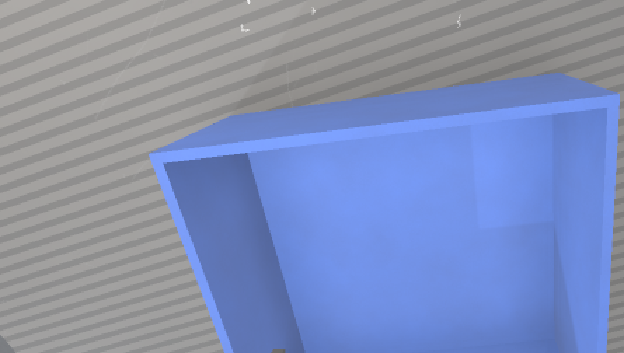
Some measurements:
The estimated depth of the bin located at (408, 251) from the camera is 28.3 cm.
Seen from the camera, the point at (309, 87) lies at a depth of 27.1 cm.
The segment joining the bin located at (408, 251) and the point at (132, 9) has a length of 19.9 cm.
The distance of the point at (163, 132) from the point at (309, 87) is about 9.1 cm.
Measured point to point, the point at (197, 17) and the point at (296, 24) are 5.2 cm apart.
